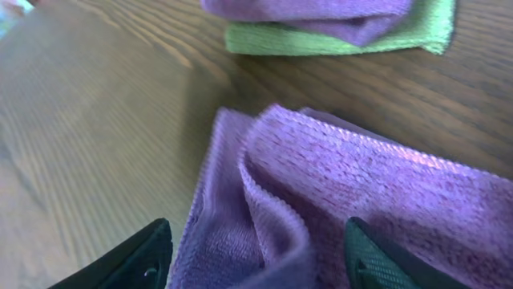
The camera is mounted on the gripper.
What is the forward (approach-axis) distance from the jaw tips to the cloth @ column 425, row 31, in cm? The cloth @ column 425, row 31 is 10.4cm ahead.
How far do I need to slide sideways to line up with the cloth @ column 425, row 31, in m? 0.106m right or so.
